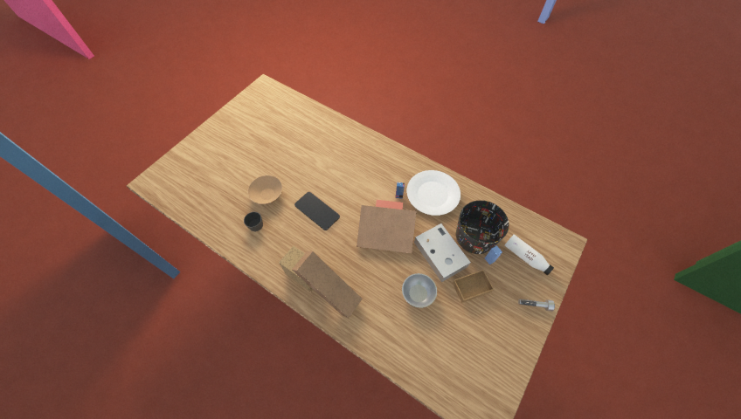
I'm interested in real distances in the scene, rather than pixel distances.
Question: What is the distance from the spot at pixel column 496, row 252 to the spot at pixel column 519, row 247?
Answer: About 9.5 cm

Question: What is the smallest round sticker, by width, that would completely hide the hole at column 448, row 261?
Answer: About 2.2 cm

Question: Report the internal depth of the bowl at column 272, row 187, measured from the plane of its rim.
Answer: About 3.1 cm

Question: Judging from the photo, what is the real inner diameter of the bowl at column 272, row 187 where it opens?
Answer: About 10.9 cm

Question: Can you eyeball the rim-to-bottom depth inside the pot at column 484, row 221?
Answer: About 9.7 cm

